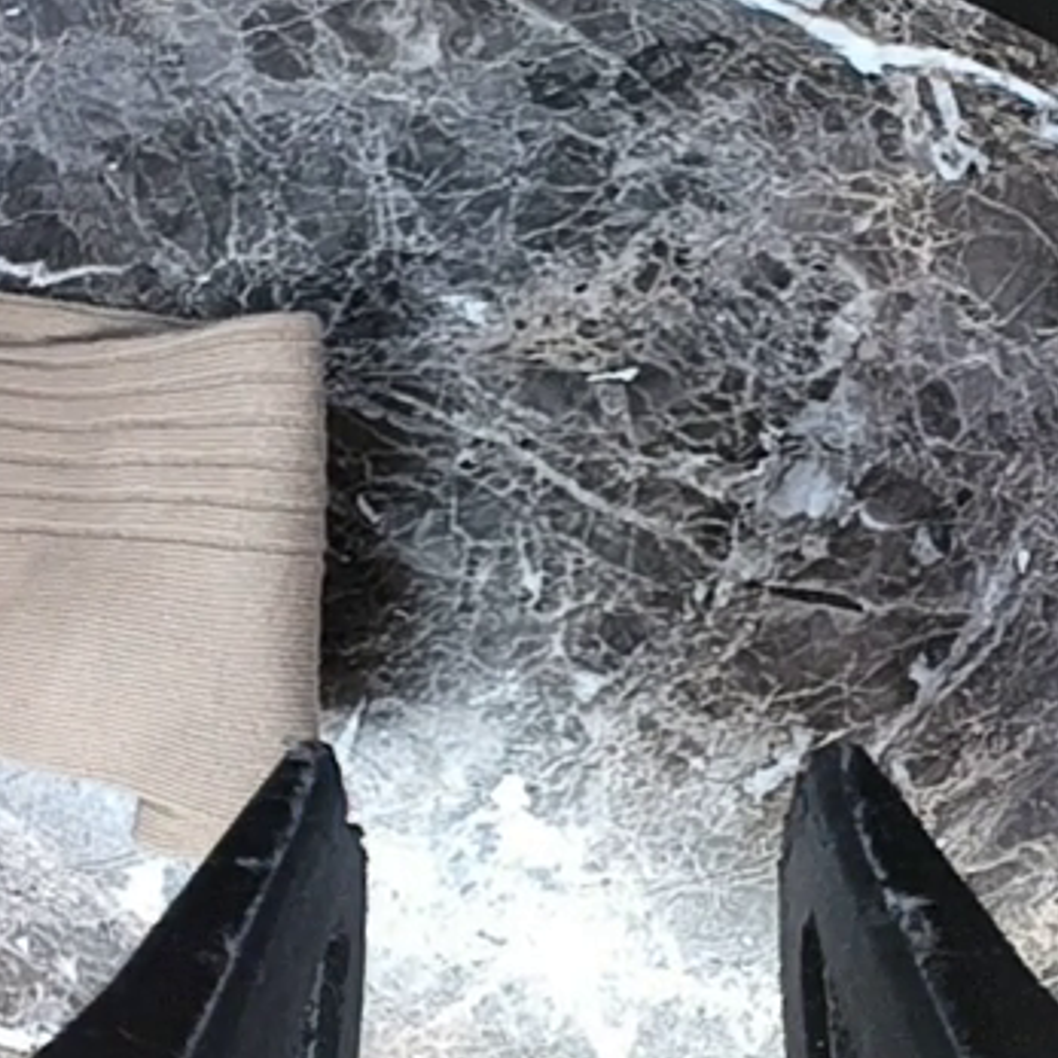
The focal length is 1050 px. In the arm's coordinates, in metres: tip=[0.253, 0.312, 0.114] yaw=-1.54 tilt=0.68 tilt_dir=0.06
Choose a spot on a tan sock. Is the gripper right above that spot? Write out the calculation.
Tan sock: at (89, 513)
Going straight down, the gripper lands at: (596, 653)
Offset right in the image ≈ -0.088 m
Offset up in the image ≈ 0.024 m
Image right, in the arm's axes = (cos(yaw), sin(yaw)) = (cos(-1.54), sin(-1.54)) = (0.031, -1.000)
Image up, in the arm's axes = (-sin(yaw), cos(yaw)) = (1.000, 0.031)
Move = offset right × image right + offset up × image up = -0.088 × (0.031, -1.000) + 0.024 × (1.000, 0.031) = (0.021, 0.089) m
Target = tip + move = (0.253, 0.312) + (0.021, 0.089) = (0.274, 0.401) m
Distance to move = √(0.021² + 0.089²) = 0.091 m
Lined up (within 0.02 m)? 0.091 ≥ 0.02, so no
